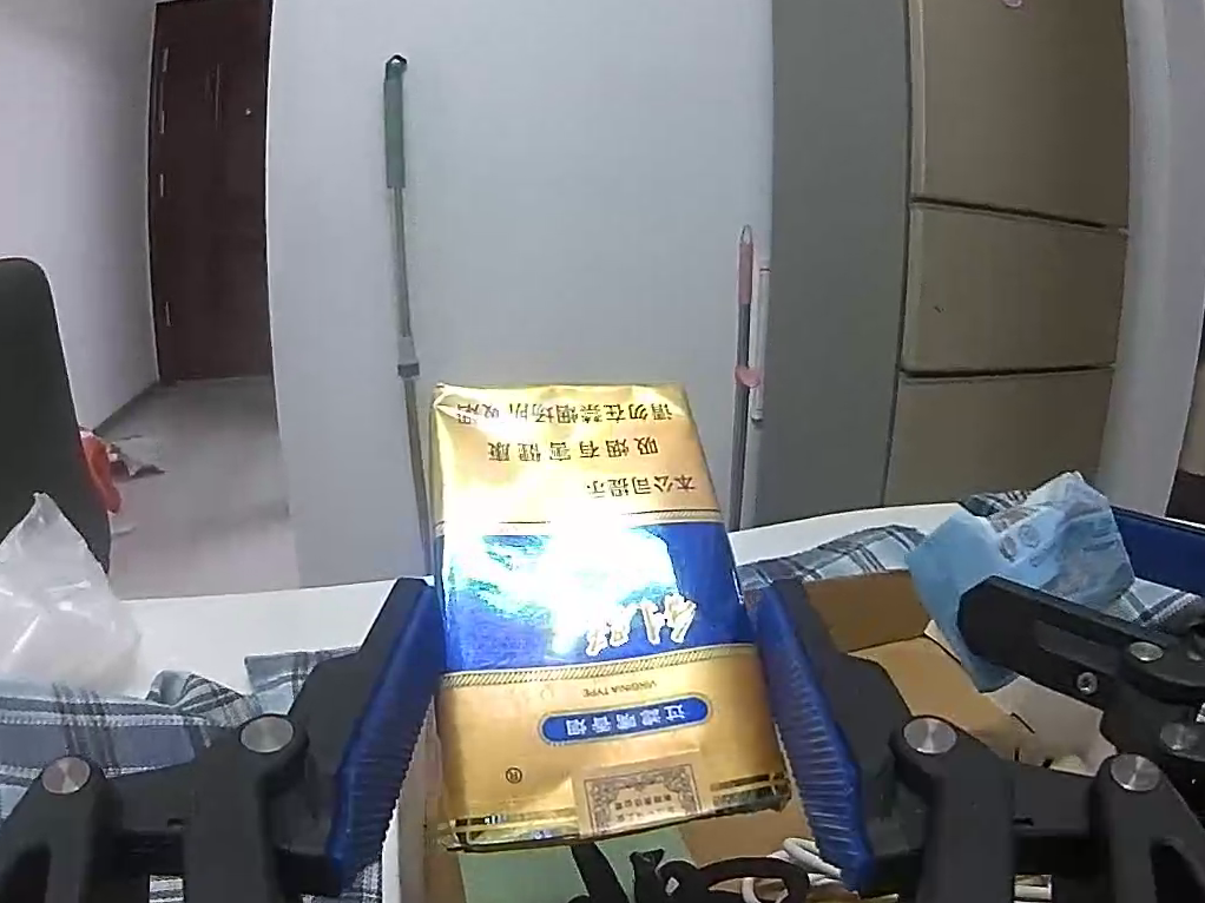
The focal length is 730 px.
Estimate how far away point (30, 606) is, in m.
0.217
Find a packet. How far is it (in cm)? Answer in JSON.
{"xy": [605, 689], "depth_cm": 10.6}
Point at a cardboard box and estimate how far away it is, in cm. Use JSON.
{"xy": [887, 613], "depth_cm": 29.6}
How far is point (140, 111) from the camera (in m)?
3.062
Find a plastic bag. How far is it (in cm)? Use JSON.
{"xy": [35, 613], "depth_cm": 21.7}
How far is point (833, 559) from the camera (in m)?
0.394
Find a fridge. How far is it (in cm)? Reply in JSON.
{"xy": [946, 278], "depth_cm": 95.4}
